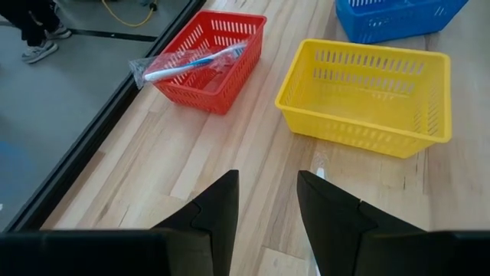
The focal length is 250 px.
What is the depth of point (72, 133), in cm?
154.8
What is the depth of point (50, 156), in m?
1.472
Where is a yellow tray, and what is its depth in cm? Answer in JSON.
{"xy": [367, 92], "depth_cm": 30.7}
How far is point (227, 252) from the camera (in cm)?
8.2
